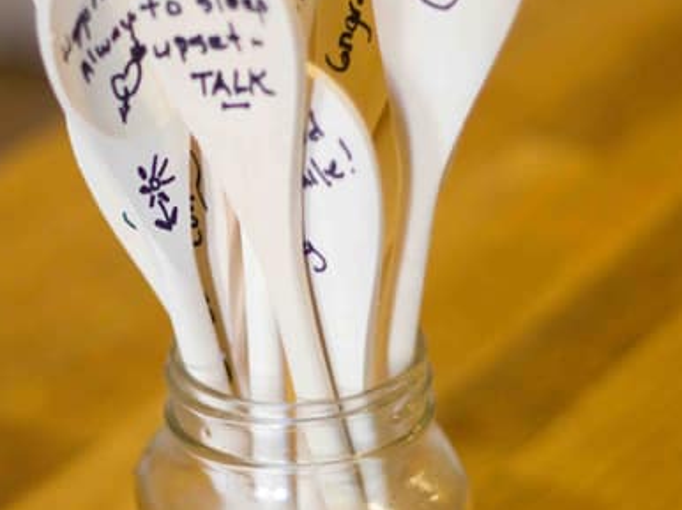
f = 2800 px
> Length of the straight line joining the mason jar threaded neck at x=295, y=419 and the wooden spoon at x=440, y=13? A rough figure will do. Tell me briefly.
Somewhere around 4 in.
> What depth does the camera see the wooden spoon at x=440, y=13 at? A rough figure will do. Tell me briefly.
Its depth is about 26 in.
